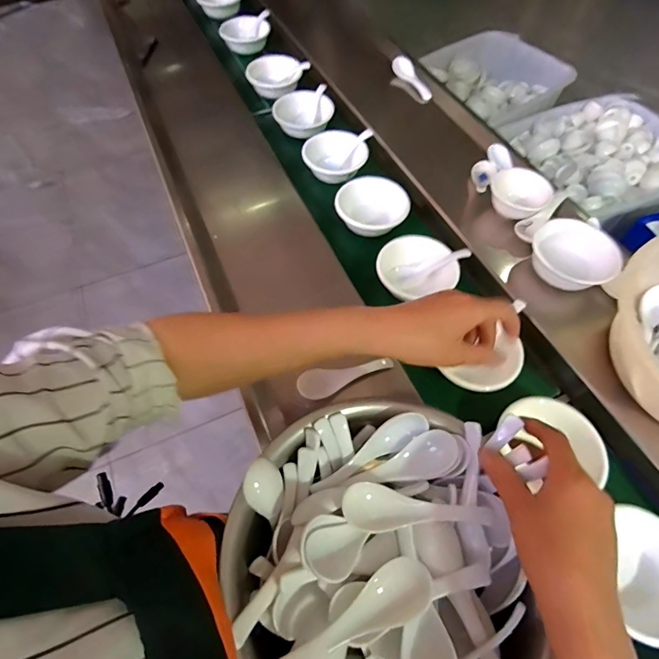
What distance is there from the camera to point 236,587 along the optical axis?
29.2cm

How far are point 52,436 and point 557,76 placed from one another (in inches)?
89.68

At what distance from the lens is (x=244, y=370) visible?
1.094 ft

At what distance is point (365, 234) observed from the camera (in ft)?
2.05

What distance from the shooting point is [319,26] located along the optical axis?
1355mm

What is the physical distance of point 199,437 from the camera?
4.566ft

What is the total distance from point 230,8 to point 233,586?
50.80 inches

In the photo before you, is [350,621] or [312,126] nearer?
[350,621]

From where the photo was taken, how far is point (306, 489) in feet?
1.11

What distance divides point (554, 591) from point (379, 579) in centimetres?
11.2

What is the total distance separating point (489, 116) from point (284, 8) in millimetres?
933

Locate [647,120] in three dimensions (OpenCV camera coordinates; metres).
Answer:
(1.273, -0.838, 1.562)

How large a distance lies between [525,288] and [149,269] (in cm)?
154.5

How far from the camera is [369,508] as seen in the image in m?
0.31

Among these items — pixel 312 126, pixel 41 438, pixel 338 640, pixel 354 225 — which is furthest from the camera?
pixel 312 126

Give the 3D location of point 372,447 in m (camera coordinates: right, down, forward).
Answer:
(0.039, 0.106, 0.352)

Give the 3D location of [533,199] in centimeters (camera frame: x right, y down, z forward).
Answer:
(31.1, -19.8, 59.5)

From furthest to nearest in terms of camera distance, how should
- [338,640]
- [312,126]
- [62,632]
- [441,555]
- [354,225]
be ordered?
[312,126] > [354,225] > [441,555] > [338,640] > [62,632]

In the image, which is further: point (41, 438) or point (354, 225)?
point (354, 225)

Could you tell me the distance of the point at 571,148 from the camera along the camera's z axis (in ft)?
4.86

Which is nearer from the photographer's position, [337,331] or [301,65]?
[337,331]

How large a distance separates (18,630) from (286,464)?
0.20 metres

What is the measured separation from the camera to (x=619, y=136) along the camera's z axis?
4.783 feet
